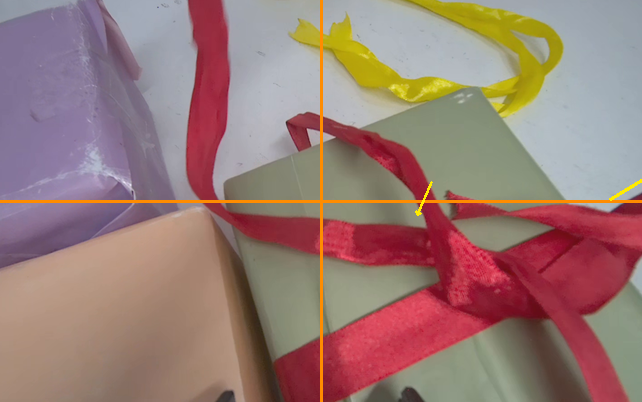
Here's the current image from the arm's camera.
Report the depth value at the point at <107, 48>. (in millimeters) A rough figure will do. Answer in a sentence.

In this image, the depth of the point at <107, 48> is roughly 175mm.

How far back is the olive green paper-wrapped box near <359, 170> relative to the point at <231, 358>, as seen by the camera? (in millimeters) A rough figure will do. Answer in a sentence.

Along the optical axis, the olive green paper-wrapped box near <359, 170> lies beyond the point at <231, 358> by 36mm.

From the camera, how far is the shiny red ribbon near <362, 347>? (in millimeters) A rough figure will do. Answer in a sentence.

The estimated depth of the shiny red ribbon near <362, 347> from the camera is 98mm.

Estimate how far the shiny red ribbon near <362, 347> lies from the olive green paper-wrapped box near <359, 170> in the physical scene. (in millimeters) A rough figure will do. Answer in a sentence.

Taking depth into account, the olive green paper-wrapped box near <359, 170> and the shiny red ribbon near <362, 347> are 68mm apart.

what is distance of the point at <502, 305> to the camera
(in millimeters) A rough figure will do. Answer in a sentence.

Along the camera's viewing axis, the point at <502, 305> is 100mm out.

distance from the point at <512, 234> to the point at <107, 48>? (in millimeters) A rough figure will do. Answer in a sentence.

The straight-line distance between the point at <512, 234> and the point at <107, 48> is 227mm.

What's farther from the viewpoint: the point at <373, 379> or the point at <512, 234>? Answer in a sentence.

Measured from the camera, the farther of the point at <373, 379> and the point at <512, 234> is the point at <512, 234>.

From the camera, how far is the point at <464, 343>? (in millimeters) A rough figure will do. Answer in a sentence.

The picture puts the point at <464, 343> at a depth of 98mm.

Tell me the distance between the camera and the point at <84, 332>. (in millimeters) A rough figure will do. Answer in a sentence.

The distance from the camera to the point at <84, 332> is 100mm.

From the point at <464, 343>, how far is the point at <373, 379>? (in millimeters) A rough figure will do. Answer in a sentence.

The segment joining the point at <464, 343> and the point at <373, 379> has a length of 31mm.

